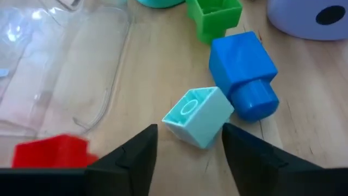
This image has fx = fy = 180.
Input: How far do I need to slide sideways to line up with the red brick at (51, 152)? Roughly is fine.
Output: 3 inches to the left
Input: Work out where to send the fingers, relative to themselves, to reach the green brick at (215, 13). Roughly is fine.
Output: 1 inch to the right, 3 inches up, 2 inches forward
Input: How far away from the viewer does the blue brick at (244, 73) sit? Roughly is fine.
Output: about 4 inches
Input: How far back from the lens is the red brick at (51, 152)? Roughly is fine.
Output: about 3 inches
